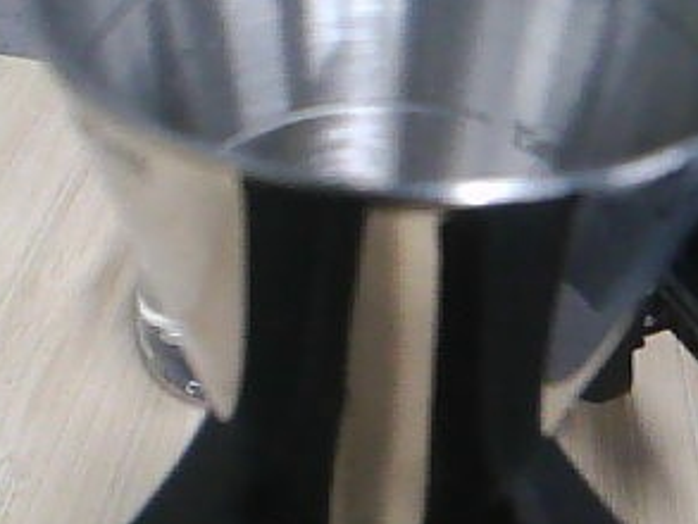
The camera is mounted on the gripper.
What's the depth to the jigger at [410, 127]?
Close to 98 mm.

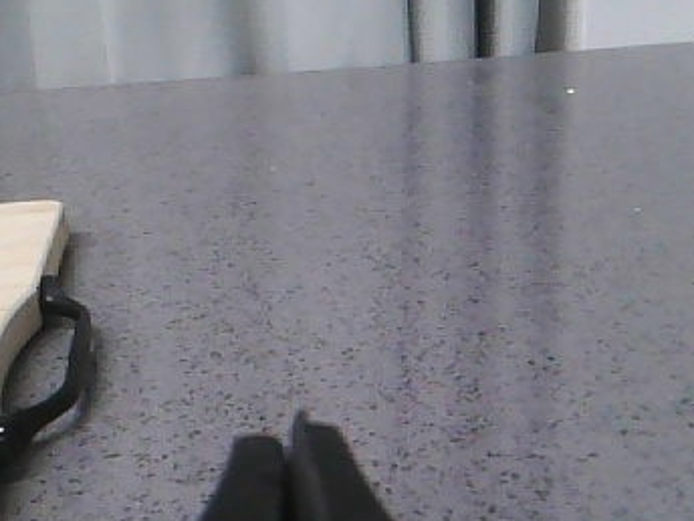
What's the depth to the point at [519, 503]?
Close to 265 mm.

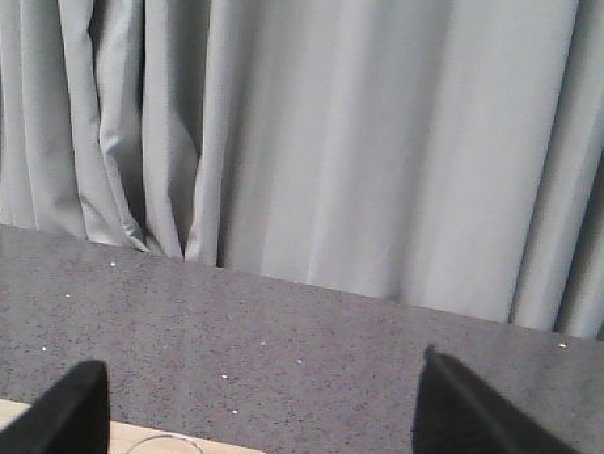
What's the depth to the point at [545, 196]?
Close to 691 mm.

